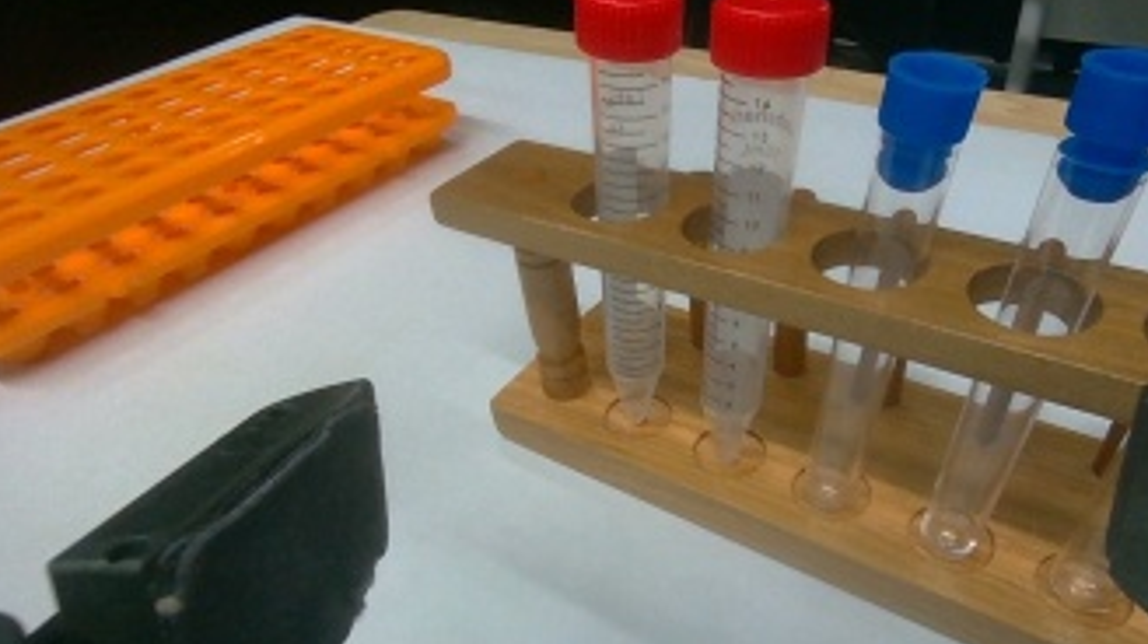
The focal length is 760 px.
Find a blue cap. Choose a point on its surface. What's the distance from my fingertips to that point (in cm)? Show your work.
Where the fingertips would meet: at (727, 428), depth: about 11.2 cm
Blue cap: at (932, 82), depth: about 12.2 cm
Forward = object depth - fingertip depth = 12.2 - 11.2 = 1.0 cm
Right of the fingertips: about 3.4 cm
Down from the fingertips: about -5.5 cm
Distance = sqrt(forward^2 + right^2 + down^2) = sqrt(1.0^2 + 3.4^2 + (-5.5)^2) = 6.5 cm
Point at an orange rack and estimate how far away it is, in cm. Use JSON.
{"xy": [110, 197], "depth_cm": 28.4}
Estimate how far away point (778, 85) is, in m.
0.13
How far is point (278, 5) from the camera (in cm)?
127.6
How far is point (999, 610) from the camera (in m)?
0.17
